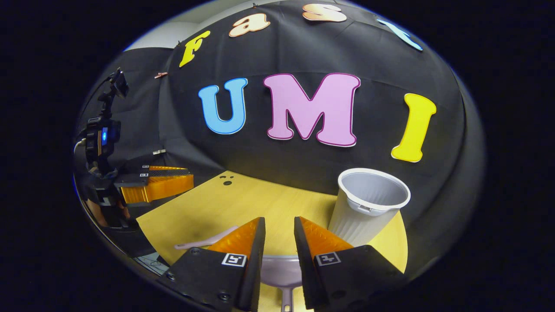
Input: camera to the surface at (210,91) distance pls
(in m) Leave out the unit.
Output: 0.509
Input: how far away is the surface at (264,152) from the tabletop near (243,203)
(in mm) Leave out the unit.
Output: 266
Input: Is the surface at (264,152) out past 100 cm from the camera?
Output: No
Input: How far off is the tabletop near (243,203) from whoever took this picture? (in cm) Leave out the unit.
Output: 52.6
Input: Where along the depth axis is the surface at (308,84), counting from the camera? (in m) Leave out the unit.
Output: 0.394
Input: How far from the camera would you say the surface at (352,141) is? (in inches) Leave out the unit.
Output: 17.3
